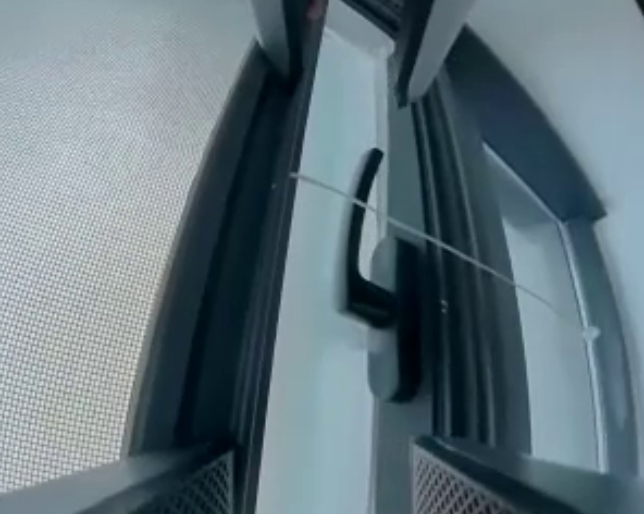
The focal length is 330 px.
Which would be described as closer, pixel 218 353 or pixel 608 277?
pixel 218 353

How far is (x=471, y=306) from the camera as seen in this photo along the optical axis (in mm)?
205

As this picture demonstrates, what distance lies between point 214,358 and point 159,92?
0.209 metres

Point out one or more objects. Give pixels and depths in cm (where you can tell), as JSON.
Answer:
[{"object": "bar", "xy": [262, 282], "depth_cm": 11.4}, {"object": "dark window handle", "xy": [364, 288]}]

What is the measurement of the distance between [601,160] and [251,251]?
0.835 m

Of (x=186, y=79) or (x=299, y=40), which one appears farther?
(x=186, y=79)

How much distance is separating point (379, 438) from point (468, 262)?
0.442 feet

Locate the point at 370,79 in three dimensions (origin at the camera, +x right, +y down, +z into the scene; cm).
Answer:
(6.1, -22.7, 39.4)

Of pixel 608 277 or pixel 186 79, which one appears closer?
pixel 186 79

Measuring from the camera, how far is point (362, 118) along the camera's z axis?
0.342 m

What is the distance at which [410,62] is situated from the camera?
0.532 ft

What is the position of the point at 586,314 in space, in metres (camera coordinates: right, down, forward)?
(0.629, 0.125, 0.649)

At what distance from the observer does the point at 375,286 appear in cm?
20.9

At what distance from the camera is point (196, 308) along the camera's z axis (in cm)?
10.2

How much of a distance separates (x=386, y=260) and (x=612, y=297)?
0.755m

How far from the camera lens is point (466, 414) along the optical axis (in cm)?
17.0

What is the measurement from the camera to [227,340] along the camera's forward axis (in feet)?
0.342

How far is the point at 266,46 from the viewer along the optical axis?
0.143 metres
